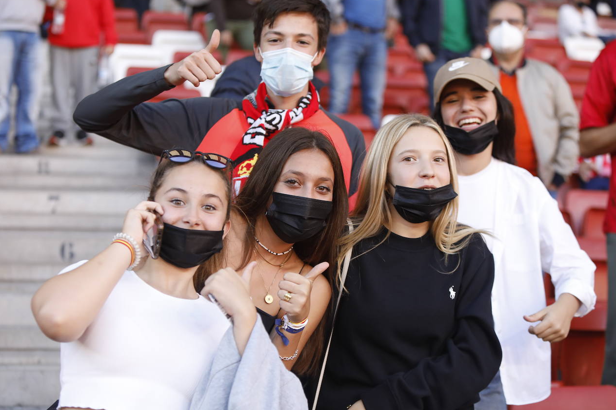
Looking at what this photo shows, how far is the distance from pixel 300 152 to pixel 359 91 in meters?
8.89

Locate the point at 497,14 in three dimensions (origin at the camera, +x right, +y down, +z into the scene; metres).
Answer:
(1.21, -1.22, 9.03)

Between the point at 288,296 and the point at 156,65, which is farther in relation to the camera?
the point at 156,65

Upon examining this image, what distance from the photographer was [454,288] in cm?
438

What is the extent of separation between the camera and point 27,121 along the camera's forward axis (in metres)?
10.1

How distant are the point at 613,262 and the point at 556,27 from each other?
54.4ft

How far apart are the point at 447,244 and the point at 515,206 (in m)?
0.84

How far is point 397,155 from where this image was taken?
15.3 feet

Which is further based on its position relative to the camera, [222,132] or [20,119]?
[20,119]

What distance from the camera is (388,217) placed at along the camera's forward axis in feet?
15.3

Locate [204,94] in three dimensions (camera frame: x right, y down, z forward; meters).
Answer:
(-0.77, -0.82, 10.51)

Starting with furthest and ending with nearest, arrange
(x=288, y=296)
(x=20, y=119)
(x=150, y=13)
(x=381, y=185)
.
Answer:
(x=150, y=13), (x=20, y=119), (x=381, y=185), (x=288, y=296)

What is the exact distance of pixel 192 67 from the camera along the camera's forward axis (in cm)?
427

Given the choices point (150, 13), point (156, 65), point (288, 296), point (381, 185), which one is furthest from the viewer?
point (150, 13)

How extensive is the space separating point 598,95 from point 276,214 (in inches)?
108

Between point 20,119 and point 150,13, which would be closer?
point 20,119

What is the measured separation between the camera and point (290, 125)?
514cm

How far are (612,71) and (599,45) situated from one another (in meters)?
11.3

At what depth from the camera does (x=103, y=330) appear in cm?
348

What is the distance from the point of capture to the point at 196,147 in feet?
17.2

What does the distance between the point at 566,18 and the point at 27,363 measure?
44.0 feet

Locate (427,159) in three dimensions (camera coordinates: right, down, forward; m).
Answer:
(0.39, -0.15, 4.59)

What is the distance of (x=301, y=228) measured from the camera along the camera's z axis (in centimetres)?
430
